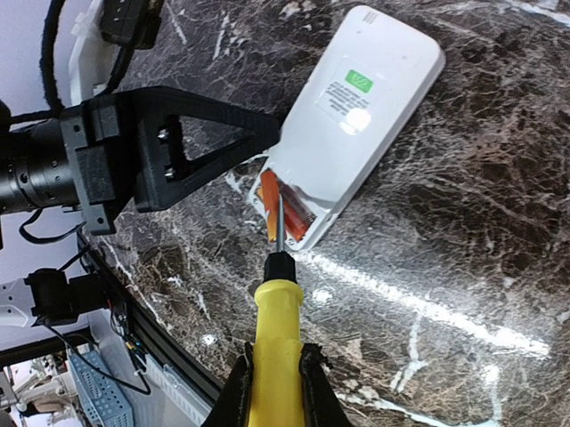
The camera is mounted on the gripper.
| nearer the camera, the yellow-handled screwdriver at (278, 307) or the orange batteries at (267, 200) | The yellow-handled screwdriver |
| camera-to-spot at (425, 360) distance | 0.144 m |
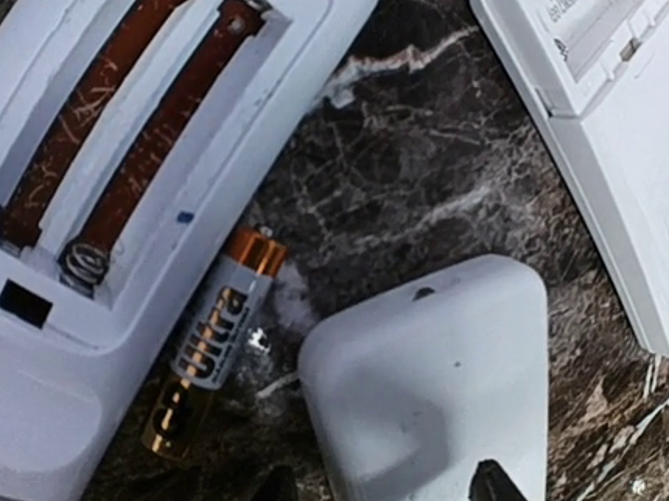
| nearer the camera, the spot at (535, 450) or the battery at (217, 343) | The battery at (217, 343) |
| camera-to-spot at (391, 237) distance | 0.105 m |
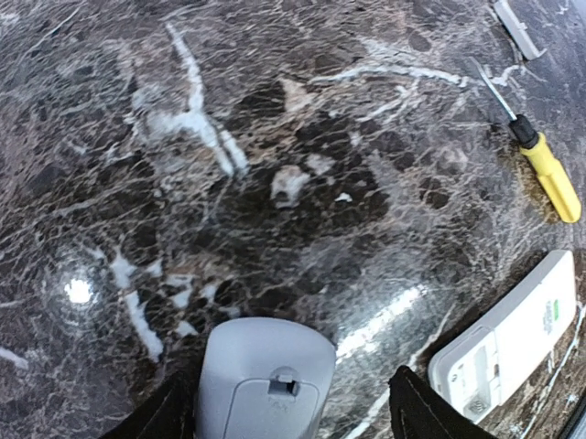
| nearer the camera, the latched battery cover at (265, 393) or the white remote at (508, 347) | The latched battery cover |
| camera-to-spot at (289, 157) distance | 0.115 m |
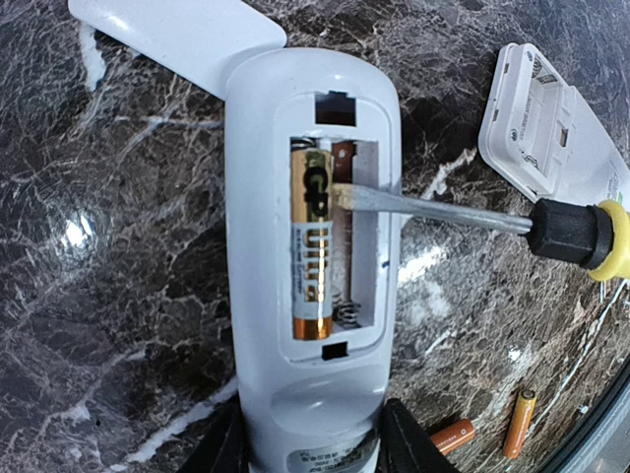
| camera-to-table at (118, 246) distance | 0.079 m |
